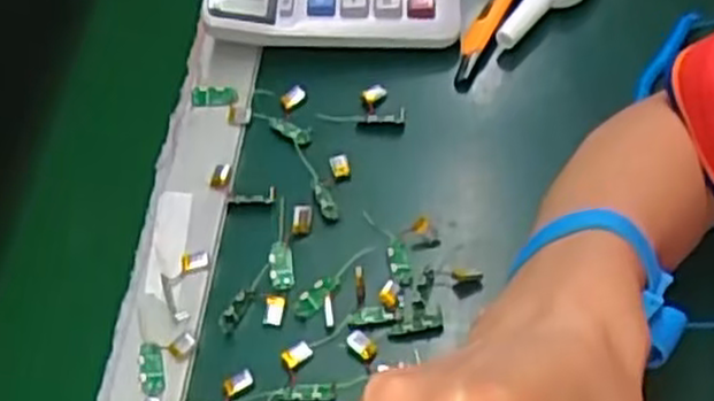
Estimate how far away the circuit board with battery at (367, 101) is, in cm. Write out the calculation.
Endpoints: (315, 114), (406, 118)
True span ≈ 5.4 cm
Apparent span = √((406 − 315)² + (118 − 114)²) = 91 px
Focal length ≈ 890 px
Distance from the camera = focal length × true span ÷ apparent span = 890 × 5.4 ÷ 91 = 52.8 cm
